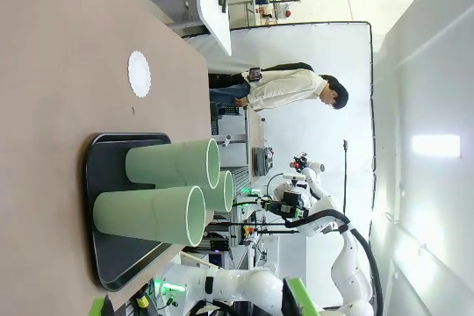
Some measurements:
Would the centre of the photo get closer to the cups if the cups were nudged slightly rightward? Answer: Yes
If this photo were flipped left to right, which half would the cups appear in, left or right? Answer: Right
